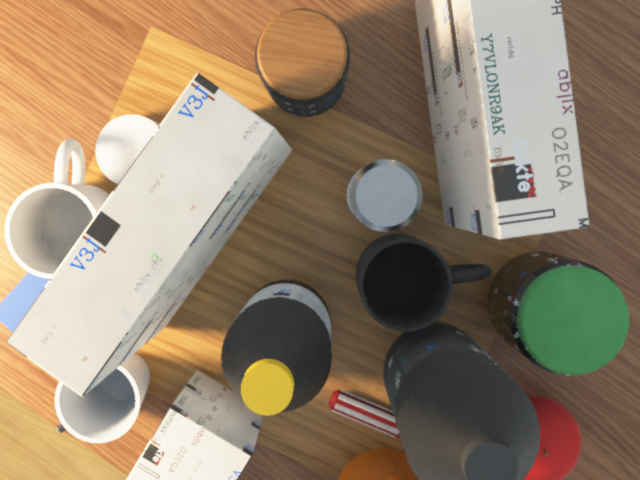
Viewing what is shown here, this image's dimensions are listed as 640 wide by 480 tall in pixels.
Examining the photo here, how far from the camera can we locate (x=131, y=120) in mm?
847

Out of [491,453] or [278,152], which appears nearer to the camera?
[491,453]

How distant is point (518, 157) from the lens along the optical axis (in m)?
0.603

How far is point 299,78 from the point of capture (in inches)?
28.89

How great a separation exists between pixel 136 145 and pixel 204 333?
173mm

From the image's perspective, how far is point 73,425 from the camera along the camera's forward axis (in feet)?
2.633

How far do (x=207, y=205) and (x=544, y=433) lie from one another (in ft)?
1.274

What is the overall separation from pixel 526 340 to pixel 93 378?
32.5 cm

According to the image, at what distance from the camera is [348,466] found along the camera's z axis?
0.884 m

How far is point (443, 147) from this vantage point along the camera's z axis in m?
0.821

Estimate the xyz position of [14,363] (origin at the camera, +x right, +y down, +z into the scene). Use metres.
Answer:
(-0.265, 0.107, 0.899)

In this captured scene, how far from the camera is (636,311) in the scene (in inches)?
35.19

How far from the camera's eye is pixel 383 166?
755 millimetres

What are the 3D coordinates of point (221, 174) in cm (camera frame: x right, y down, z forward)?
(-5.6, -3.7, 58.5)

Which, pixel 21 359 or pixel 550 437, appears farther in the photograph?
pixel 21 359

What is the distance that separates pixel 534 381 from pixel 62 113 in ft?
1.535

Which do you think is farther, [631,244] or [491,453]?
[631,244]
